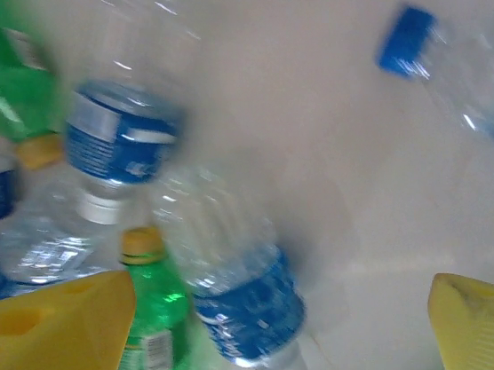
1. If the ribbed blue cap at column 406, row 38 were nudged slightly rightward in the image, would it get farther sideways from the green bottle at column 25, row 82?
yes
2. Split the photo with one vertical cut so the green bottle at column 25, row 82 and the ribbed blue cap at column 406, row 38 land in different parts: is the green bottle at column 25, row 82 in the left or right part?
left
